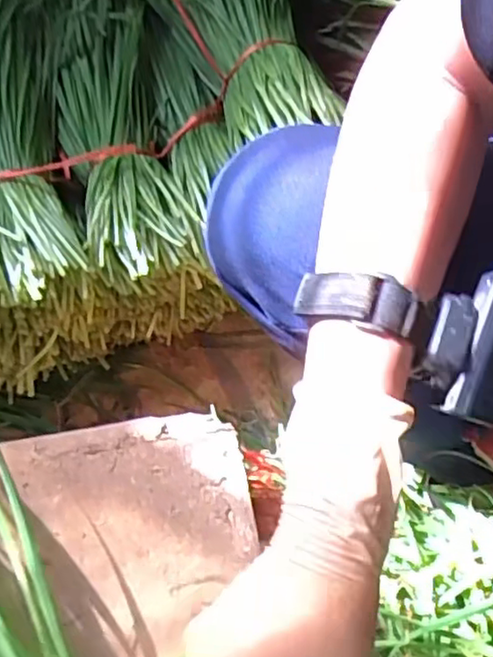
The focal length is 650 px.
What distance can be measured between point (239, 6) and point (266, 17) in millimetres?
29

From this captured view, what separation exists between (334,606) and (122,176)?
1.668 ft

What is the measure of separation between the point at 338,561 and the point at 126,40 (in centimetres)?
63.1

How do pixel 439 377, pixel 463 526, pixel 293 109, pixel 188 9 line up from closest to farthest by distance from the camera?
pixel 439 377
pixel 463 526
pixel 293 109
pixel 188 9

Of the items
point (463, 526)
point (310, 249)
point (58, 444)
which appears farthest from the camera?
point (463, 526)

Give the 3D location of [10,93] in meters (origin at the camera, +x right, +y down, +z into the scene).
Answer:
(-0.238, -0.237, 0.692)

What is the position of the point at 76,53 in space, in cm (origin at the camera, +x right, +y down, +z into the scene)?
(-18.1, -29.5, 73.3)

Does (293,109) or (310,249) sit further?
(293,109)

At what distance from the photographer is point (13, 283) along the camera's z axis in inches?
24.50

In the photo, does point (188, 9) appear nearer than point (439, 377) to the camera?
No

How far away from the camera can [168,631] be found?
1.265ft

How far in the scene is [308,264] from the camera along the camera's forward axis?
38.4cm

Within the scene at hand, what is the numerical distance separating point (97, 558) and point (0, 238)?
0.335 metres

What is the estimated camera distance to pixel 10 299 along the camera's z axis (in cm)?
62.0

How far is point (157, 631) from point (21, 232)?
0.389 metres

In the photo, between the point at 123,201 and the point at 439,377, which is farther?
the point at 123,201

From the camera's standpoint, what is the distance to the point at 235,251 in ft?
1.325

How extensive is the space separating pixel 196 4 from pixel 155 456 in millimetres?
491

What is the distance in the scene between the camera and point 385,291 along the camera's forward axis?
289mm

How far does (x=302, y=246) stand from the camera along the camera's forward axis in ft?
1.243

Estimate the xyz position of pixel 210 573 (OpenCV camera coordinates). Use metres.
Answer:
(-0.022, 0.154, 0.401)

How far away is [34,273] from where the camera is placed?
0.607 m

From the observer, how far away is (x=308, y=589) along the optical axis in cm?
26.0
